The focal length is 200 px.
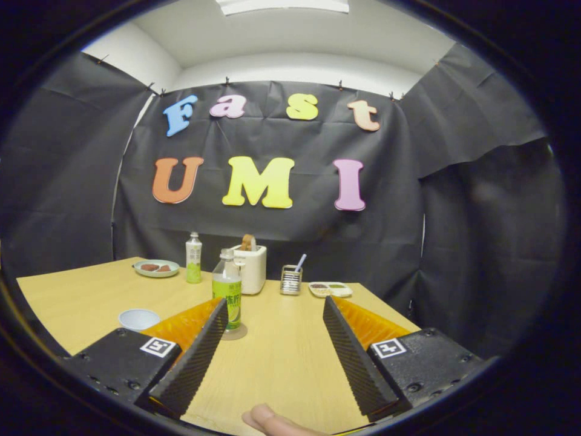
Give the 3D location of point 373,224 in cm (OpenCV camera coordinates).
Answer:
(41.8, 3.8, 91.7)

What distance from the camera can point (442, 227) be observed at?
2.401 ft

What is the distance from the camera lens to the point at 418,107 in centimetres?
79.5

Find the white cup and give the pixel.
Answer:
(138, 318)

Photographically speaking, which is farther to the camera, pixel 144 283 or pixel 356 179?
pixel 356 179

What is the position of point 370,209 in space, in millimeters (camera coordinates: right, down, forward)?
(406, -49, 928)

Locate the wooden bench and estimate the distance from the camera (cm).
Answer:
(286, 357), 28.0 cm

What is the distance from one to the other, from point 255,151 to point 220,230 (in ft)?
1.650

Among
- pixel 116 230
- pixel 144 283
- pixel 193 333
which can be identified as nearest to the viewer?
pixel 193 333

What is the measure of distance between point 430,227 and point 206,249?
1.156m

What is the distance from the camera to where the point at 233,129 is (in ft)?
3.181

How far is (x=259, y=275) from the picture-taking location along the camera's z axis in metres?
0.639

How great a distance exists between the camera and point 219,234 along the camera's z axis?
0.902m

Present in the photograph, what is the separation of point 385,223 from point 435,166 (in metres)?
0.459

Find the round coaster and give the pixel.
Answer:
[235, 332]

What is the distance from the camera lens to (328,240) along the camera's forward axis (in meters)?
0.914

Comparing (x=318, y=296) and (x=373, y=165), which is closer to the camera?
(x=318, y=296)

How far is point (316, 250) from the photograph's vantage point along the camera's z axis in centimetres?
91.0

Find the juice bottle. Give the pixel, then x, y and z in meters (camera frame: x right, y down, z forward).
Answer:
(227,289), at (-0.120, 0.159, 0.340)

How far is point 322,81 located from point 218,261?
1498 millimetres

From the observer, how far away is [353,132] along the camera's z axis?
0.980 meters
